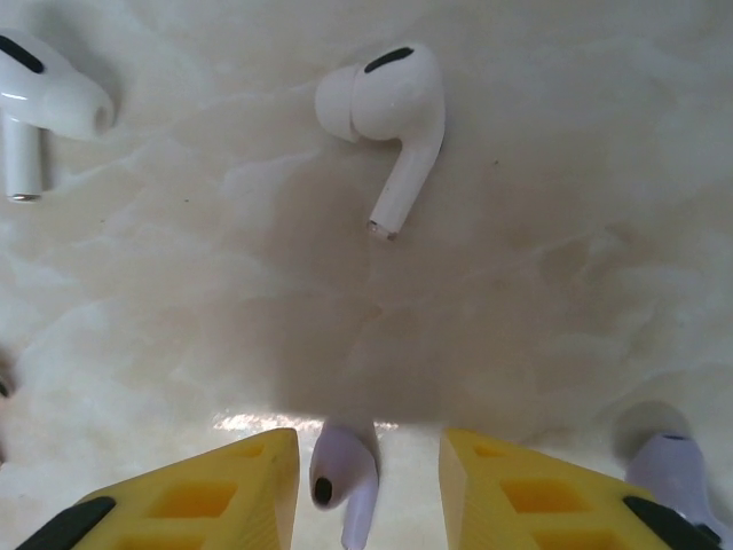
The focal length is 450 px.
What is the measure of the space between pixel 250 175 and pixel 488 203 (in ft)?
0.16

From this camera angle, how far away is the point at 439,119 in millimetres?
79

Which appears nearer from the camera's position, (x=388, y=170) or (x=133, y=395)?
(x=388, y=170)

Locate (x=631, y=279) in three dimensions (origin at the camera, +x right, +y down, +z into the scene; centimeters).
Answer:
(5.2, 0.0, 8.7)

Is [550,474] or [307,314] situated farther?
[307,314]

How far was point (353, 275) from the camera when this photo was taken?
94mm

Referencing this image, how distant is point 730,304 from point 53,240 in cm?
14.3

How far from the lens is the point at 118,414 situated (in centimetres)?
11.1

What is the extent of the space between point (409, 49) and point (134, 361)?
3.57 inches

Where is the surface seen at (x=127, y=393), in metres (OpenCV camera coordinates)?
(-0.058, 0.028, 0.109)

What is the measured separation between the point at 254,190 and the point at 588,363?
7.7cm

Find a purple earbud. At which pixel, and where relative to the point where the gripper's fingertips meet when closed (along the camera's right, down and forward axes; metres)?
(345,474), offset (-0.005, 0.006, 0.002)

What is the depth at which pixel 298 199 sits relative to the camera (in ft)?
0.30

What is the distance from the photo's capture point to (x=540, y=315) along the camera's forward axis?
91 millimetres

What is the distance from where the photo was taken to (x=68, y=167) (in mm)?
97

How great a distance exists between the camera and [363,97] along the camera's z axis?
7.5 cm

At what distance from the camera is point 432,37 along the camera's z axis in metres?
0.08
